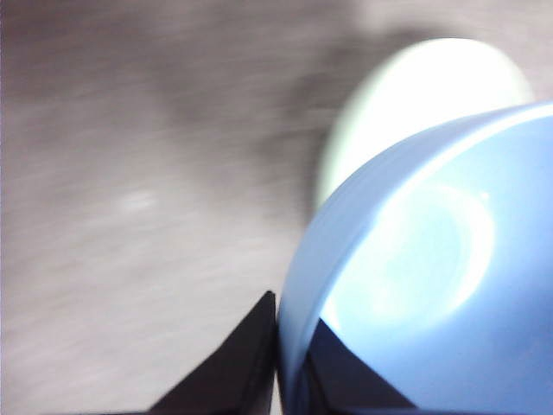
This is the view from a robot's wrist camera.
(1) How much distance separates the camera from the surface at (309,315)?
Solution: 8.0 cm
(2) what depth is the surface at (412,244) at
Solution: 15.6 cm
(3) How far into the scene is the surface at (85,360), counting from the camera?
Solution: 20.4 cm
(4) Give the depth of the surface at (118,235) relative to the camera.
Solution: 20.1 cm
(5) Estimate the distance from the camera to the surface at (518,111).
Solution: 8.1 cm
(6) What's the distance to the surface at (118,245) from the camera position?
Solution: 20.2 cm
(7) Find the depth of the surface at (288,345).
Solution: 8.9 cm
